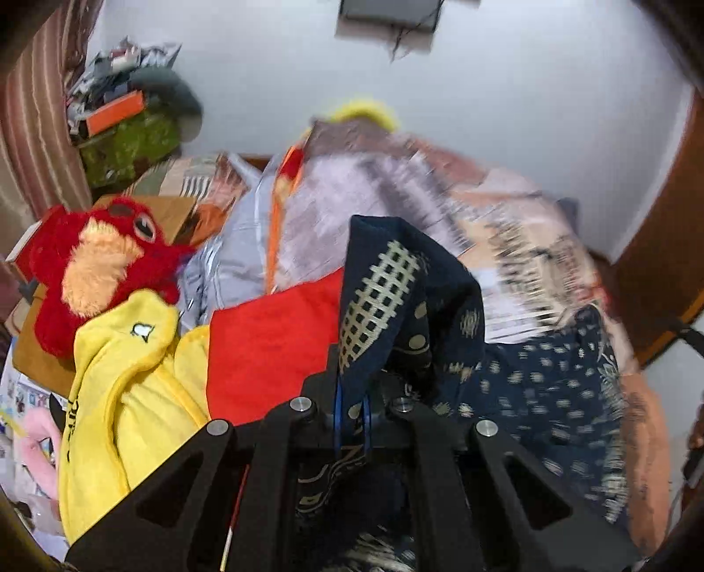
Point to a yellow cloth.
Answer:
(128, 396)

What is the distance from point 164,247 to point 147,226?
0.180 ft

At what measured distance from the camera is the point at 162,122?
914 millimetres

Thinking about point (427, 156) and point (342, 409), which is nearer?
point (342, 409)

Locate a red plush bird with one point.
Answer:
(101, 260)

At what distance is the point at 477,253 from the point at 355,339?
0.407m

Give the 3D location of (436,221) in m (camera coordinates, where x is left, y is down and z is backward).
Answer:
(-0.140, -0.105, -0.429)

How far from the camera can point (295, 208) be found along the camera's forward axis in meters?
0.373

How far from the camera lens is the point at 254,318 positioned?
26.0cm

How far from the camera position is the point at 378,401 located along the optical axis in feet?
0.262

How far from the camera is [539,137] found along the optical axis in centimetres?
98.6

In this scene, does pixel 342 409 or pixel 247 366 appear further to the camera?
pixel 247 366

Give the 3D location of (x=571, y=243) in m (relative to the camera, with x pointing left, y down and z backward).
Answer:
(-0.475, -0.091, -0.441)

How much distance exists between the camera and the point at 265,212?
1.251 feet

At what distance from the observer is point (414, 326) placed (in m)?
0.095

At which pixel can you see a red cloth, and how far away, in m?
(273, 348), 0.245 m

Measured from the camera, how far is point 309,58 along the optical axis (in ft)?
2.864

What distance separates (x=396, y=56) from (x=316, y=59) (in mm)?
350

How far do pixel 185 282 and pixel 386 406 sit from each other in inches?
16.15

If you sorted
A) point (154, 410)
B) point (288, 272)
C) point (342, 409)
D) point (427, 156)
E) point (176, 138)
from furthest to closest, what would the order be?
point (176, 138), point (427, 156), point (288, 272), point (154, 410), point (342, 409)
